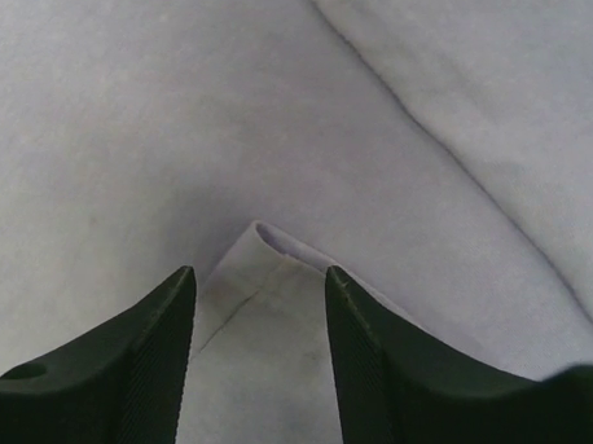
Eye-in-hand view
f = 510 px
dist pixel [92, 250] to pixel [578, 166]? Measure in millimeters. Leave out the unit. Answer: 142
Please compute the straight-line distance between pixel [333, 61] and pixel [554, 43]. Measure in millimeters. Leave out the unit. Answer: 55
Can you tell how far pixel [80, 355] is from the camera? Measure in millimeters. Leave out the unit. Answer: 81
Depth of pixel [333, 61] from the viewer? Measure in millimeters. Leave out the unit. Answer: 133
